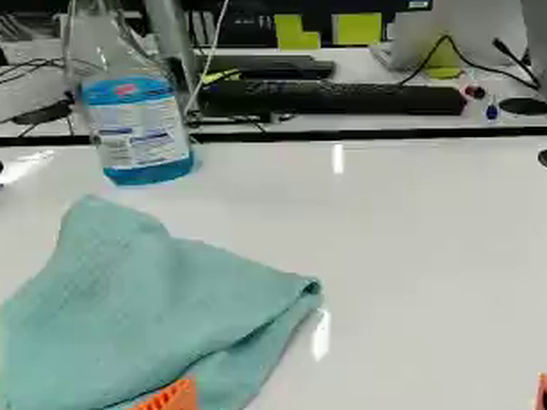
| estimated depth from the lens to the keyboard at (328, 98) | 75 cm. |
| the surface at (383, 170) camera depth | 56 cm. |
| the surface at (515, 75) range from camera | 90 cm. |
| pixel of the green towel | (141, 316) |
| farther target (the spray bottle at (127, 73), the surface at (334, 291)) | The spray bottle at (127, 73). |
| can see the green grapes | No. |
